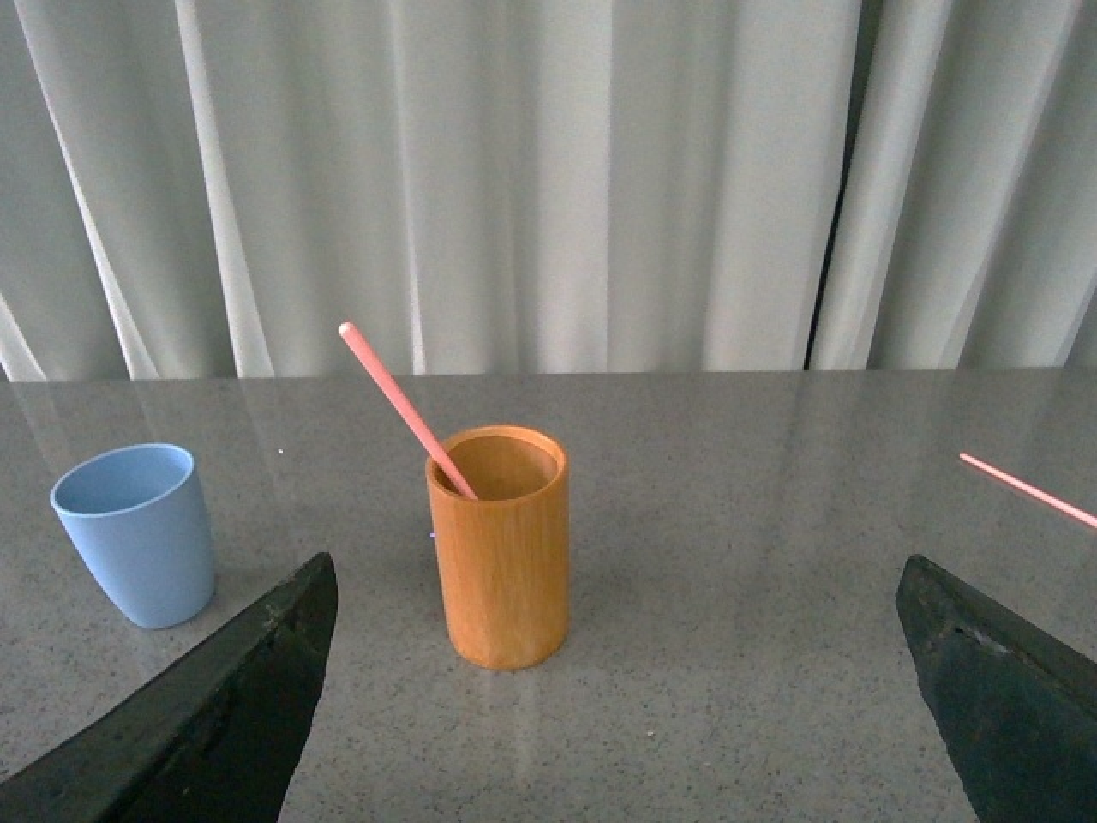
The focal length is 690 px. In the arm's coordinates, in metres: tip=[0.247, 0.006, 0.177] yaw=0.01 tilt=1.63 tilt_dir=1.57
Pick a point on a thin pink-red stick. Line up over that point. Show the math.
Thin pink-red stick: pixel (348, 333)
Spot straight below the gripper: below the picture
Offset right in the picture ≈ -0.103 m
Offset up in the picture ≈ 0.226 m
Picture right, in the arm's axes = (cos(yaw), sin(yaw)) = (cos(0.01), sin(0.01)) = (1.000, 0.010)
Picture up, in the arm's axes = (-sin(yaw), cos(yaw)) = (-0.010, 1.000)
Move = offset right · picture right + offset up · picture up = -0.103 · (1.000, 0.010) + 0.226 · (-0.010, 1.000) = (-0.105, 0.225) m
Target = tip + move = (0.247, 0.006) + (-0.105, 0.225) = (0.142, 0.231) m
Length of the move = √((-0.105)² + 0.225²) = 0.248 m
Lined up before the move (within 0.02 m)? 0.248 ≥ 0.02, so no
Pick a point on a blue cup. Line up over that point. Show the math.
Blue cup: pixel (146, 547)
Spot straight below the gripper: below the picture
Offset right in the picture ≈ -0.249 m
Offset up in the picture ≈ 0.244 m
Picture right, in the arm's axes = (cos(yaw), sin(yaw)) = (cos(0.01), sin(0.01)) = (1.000, 0.010)
Picture up, in the arm's axes = (-sin(yaw), cos(yaw)) = (-0.010, 1.000)
Move = offset right · picture right + offset up · picture up = -0.249 · (1.000, 0.010) + 0.244 · (-0.010, 1.000) = (-0.251, 0.242) m
Target = tip + move = (0.247, 0.006) + (-0.251, 0.242) = (-0.004, 0.248) m
Length of the move = √((-0.251)² + 0.242²) = 0.349 m
Lined up before the move (within 0.02 m)? 0.349 ≥ 0.02, so no
